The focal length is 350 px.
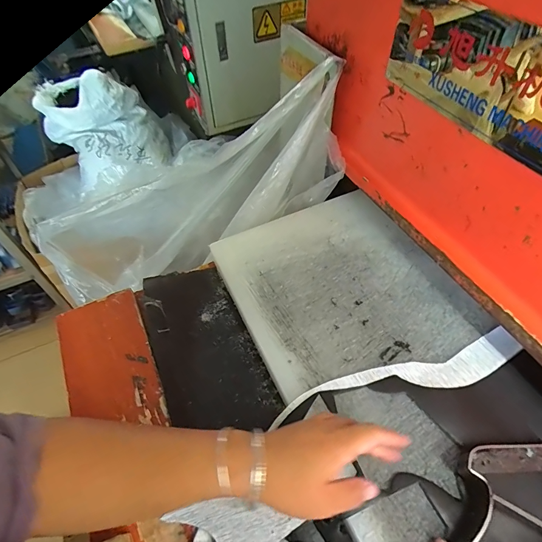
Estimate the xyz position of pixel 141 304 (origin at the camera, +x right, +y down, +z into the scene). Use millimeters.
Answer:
(-180, 47, 478)

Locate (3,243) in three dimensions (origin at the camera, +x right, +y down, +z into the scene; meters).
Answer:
(-0.858, -0.089, 1.109)

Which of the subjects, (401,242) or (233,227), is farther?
(233,227)

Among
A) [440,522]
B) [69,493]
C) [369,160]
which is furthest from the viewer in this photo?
[369,160]

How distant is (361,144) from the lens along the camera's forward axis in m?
0.541

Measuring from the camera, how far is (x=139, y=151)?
114.8cm

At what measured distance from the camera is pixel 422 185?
1.543 feet

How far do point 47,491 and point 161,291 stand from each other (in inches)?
10.40

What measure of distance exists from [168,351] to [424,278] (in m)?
0.382

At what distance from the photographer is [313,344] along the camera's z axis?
45.5 centimetres

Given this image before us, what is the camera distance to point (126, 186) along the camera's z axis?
52.0 cm

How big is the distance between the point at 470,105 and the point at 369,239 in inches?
9.13

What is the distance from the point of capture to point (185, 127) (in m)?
1.269

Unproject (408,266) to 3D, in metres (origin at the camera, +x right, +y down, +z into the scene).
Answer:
(0.209, -0.007, 0.526)

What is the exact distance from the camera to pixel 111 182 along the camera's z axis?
55.5 centimetres

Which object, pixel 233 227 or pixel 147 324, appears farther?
pixel 233 227

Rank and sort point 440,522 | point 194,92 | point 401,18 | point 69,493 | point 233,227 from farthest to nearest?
point 194,92, point 233,227, point 401,18, point 440,522, point 69,493

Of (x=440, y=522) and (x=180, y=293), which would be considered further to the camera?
(x=180, y=293)

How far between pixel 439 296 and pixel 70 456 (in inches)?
18.59

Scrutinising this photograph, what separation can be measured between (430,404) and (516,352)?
137mm

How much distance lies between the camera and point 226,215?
778 millimetres

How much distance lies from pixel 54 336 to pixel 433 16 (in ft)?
5.173

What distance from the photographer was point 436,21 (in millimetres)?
366
